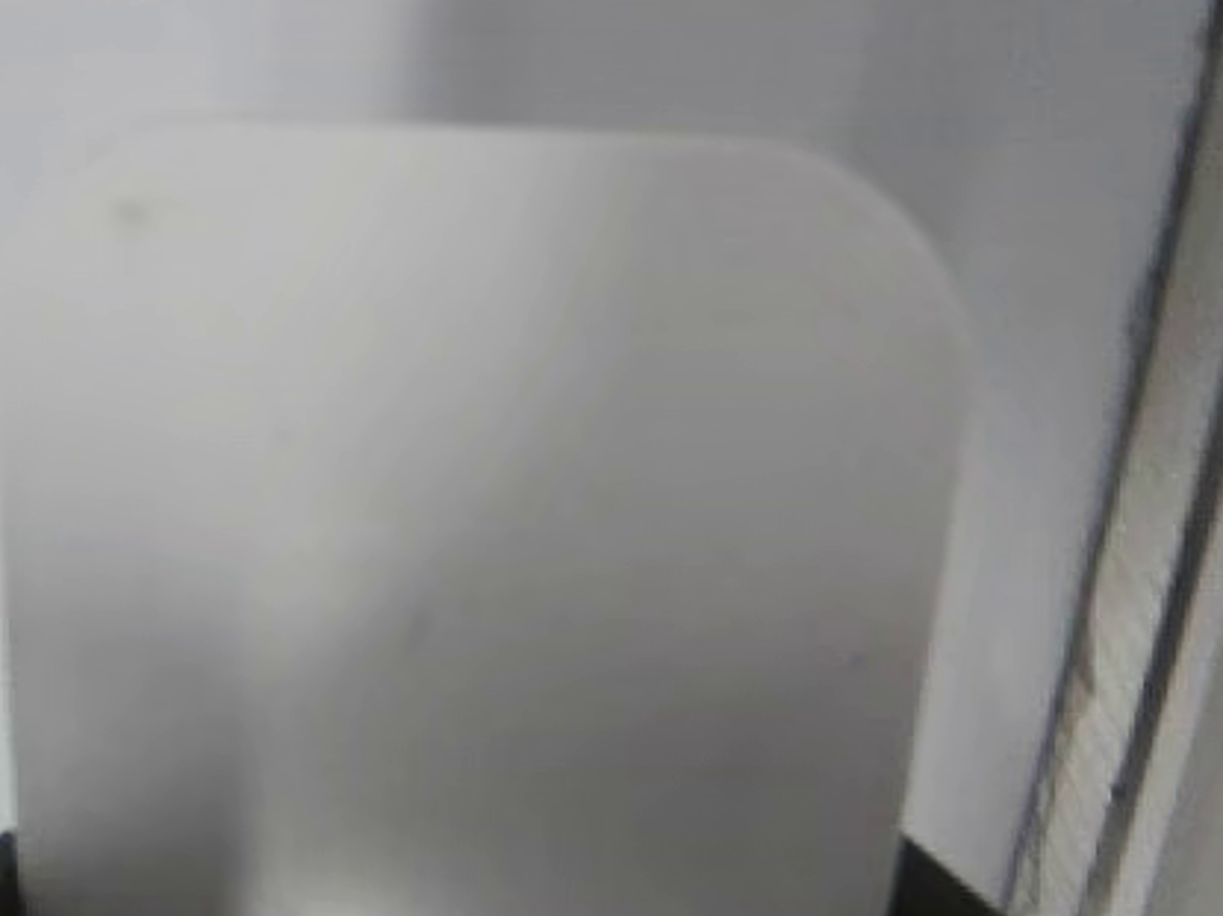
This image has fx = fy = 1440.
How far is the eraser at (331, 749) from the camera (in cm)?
9.7
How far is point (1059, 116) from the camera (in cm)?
17.9
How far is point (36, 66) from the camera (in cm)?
20.1
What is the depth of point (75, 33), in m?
0.20
